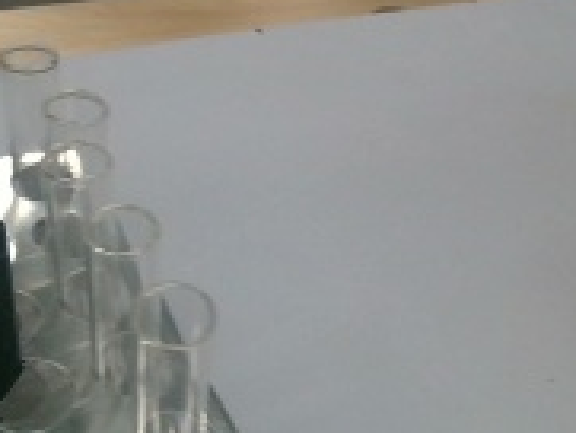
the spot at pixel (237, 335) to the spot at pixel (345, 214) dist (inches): 3.7
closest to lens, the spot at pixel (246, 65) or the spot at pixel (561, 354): spot at pixel (561, 354)
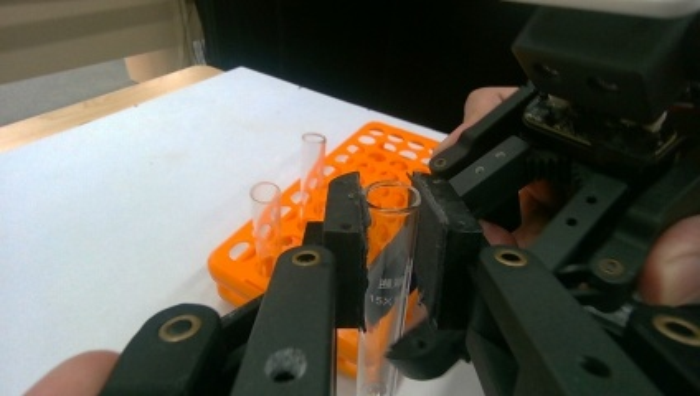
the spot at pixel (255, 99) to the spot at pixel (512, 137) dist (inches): 17.3
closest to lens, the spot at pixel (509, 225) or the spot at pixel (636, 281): spot at pixel (636, 281)
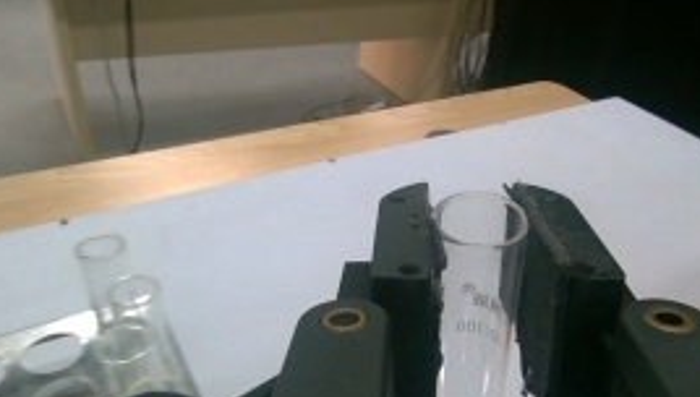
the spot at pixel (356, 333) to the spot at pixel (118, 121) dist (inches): 72.7
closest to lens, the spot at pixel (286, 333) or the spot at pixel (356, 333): spot at pixel (356, 333)
